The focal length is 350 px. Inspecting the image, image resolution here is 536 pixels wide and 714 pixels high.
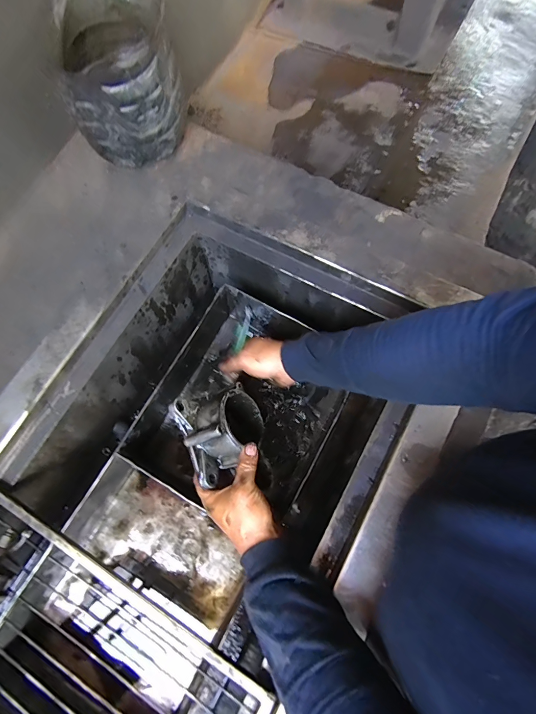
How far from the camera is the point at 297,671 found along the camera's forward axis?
30.1 cm

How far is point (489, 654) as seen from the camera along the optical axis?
20.5cm

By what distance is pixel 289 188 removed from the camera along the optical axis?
1.779ft

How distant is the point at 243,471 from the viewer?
1.418 feet

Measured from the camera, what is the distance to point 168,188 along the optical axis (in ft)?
1.82

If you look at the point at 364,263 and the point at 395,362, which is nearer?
the point at 395,362

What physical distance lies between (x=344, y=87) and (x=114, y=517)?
101.4 cm

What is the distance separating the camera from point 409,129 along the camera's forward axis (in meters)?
0.77

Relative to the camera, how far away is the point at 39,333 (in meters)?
0.48

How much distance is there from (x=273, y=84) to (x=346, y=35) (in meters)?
0.20

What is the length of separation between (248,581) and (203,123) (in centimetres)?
88.4

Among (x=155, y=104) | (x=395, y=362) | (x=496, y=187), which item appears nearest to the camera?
(x=395, y=362)

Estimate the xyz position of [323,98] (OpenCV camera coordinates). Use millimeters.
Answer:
(121, -579, 815)

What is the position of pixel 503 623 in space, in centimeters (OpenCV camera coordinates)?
(13.8, 15.8, 20.9)

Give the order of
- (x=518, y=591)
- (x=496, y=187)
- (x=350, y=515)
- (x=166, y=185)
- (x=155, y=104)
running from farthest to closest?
1. (x=496, y=187)
2. (x=166, y=185)
3. (x=155, y=104)
4. (x=350, y=515)
5. (x=518, y=591)

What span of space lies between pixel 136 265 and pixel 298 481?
1.446 feet

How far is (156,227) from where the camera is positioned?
0.54m

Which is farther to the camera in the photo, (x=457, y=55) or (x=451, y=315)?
(x=457, y=55)

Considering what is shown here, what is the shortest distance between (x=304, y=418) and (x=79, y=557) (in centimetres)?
39.6

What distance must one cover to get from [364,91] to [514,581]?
3.039 ft

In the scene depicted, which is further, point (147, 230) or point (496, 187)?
point (496, 187)

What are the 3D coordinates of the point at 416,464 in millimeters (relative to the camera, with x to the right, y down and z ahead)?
(178, 130, 426)

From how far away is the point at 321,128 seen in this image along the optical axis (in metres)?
0.77
